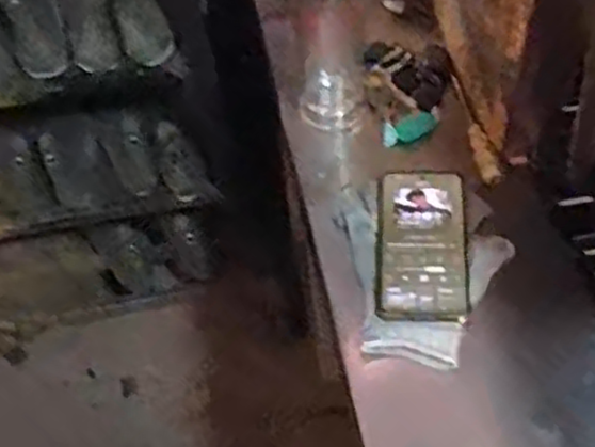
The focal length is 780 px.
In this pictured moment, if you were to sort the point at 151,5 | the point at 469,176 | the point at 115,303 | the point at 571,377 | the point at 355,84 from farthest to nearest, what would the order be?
1. the point at 115,303
2. the point at 151,5
3. the point at 355,84
4. the point at 469,176
5. the point at 571,377

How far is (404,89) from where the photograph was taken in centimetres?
81.5

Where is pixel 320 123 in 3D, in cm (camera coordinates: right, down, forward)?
(2.5, -9.8, 79.5)

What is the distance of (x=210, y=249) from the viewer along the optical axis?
1410 millimetres

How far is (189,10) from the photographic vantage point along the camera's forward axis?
108.8 cm

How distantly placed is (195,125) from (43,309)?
0.464m

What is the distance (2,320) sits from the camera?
1.380 m

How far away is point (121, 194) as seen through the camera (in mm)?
1175

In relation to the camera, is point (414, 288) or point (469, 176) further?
point (469, 176)

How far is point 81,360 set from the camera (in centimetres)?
145.9

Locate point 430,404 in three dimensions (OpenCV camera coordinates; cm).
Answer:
(10.2, 13.9, 58.5)

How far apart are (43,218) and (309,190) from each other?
581 mm

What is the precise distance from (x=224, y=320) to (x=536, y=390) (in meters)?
0.933

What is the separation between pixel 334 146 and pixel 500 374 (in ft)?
0.953

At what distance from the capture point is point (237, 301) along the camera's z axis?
1.483m

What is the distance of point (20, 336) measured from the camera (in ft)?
4.627

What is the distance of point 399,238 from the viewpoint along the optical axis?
2.230ft

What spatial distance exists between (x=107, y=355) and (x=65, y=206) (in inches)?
15.34

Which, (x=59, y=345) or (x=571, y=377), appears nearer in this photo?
(x=571, y=377)

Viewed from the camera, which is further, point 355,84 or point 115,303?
point 115,303

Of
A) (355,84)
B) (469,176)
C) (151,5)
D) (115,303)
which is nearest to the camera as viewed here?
(469,176)

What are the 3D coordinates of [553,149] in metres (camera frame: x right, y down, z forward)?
(0.236, -0.067, 0.709)

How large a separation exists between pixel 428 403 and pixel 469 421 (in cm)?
3.5
